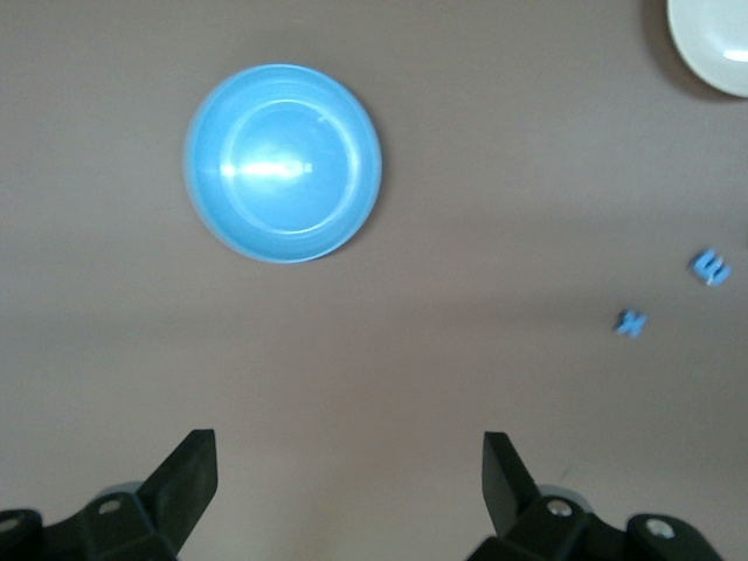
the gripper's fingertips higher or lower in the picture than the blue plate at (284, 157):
lower
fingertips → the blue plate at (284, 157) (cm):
38.5
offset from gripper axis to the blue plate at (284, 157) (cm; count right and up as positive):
-8.9, 17.0
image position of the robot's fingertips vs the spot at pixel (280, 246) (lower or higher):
lower
